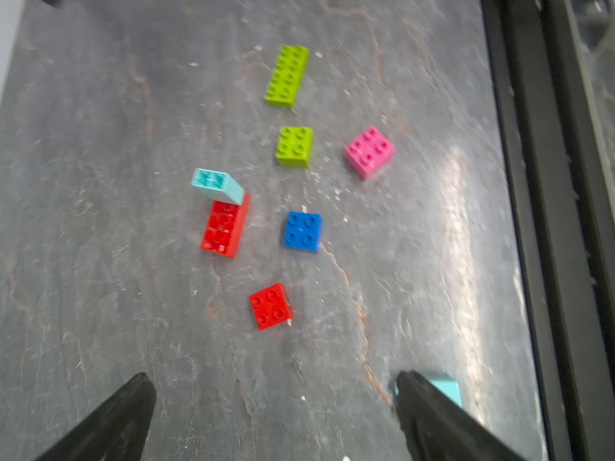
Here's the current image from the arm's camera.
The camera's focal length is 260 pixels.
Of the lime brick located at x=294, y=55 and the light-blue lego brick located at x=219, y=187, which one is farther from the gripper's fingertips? the lime brick
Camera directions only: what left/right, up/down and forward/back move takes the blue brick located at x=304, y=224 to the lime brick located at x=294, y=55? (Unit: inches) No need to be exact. left by 0 in, then up by 7 in, then forward by 2 in
